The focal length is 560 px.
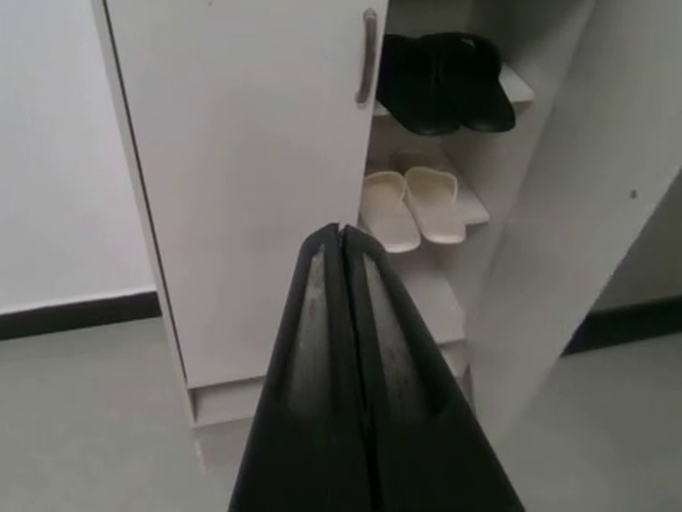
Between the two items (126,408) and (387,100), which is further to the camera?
(126,408)

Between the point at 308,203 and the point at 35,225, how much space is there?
0.60 meters

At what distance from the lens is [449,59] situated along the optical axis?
828mm

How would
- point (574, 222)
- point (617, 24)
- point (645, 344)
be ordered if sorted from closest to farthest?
point (617, 24)
point (574, 222)
point (645, 344)

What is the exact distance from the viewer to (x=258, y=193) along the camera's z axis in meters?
0.71

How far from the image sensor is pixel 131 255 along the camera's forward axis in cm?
114.3

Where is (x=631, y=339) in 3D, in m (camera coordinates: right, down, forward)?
(0.679, 0.197, 1.378)

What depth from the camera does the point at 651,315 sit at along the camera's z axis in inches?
54.68

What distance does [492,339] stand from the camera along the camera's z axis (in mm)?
1091

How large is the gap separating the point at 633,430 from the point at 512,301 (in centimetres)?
49.3

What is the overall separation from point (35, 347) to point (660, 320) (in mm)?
1446

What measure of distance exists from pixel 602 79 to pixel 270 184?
42.7 cm

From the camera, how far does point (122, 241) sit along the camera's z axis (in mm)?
1110

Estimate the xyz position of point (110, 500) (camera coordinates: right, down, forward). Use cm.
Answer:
(-42.5, 45.1, 99.2)

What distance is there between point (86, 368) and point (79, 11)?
2.374ft

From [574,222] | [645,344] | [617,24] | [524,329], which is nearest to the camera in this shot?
[617,24]

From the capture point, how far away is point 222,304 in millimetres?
838

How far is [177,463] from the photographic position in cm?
105.6

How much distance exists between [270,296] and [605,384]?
85.5 cm

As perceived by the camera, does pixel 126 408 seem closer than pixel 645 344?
Yes

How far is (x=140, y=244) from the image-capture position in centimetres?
111.1

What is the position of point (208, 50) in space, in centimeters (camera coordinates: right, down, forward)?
(-13.3, -20.5, 55.6)
